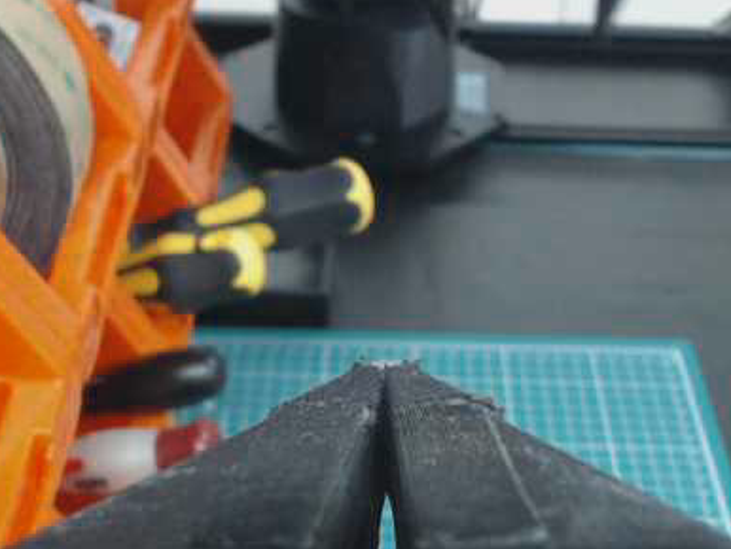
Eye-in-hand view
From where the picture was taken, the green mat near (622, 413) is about 0.63 meters away.
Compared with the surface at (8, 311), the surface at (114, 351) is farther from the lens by 0.14 meters.
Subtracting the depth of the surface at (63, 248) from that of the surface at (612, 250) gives 0.45 meters.
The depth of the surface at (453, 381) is 0.64 meters.
